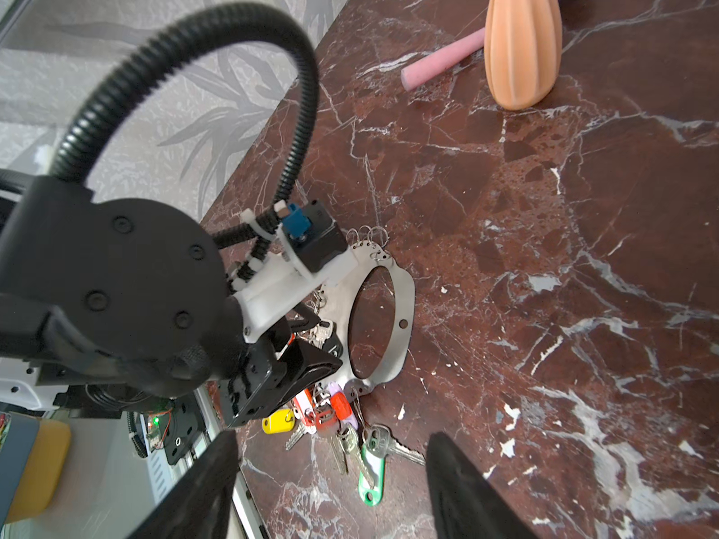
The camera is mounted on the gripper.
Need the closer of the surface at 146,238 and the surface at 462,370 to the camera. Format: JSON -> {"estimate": "surface at 146,238"}
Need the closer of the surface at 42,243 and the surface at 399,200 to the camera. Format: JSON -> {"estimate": "surface at 42,243"}
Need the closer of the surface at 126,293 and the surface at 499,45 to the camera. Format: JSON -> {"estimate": "surface at 126,293"}
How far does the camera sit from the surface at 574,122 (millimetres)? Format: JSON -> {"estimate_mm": 303}
